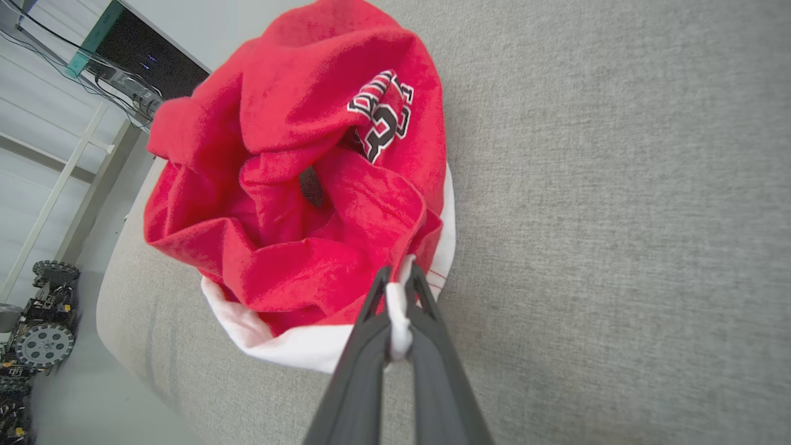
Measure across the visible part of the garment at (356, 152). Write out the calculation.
Real span: about 14.6 cm
Endpoints: (201, 272), (441, 87)
Apparent span = sqrt((441 - 201)^2 + (272 - 87)^2) = 303 px
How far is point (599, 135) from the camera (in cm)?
12.6
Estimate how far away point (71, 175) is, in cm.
175.5
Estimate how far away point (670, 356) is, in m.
0.093
